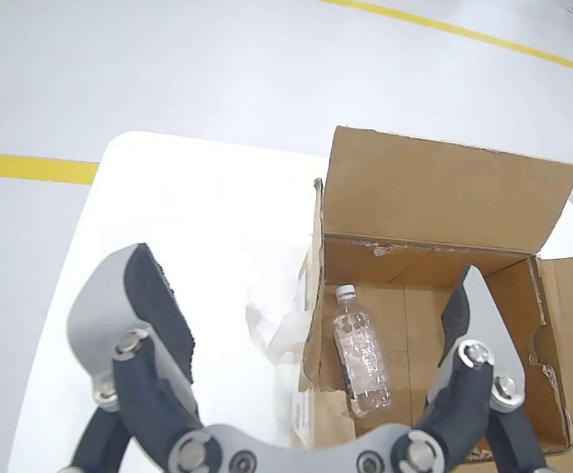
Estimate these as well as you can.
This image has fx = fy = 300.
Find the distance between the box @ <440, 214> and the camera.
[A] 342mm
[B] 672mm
A
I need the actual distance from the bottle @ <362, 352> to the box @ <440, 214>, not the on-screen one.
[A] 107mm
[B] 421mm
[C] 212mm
C
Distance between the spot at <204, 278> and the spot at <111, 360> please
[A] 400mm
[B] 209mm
A
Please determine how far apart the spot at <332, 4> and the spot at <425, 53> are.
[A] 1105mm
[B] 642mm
B
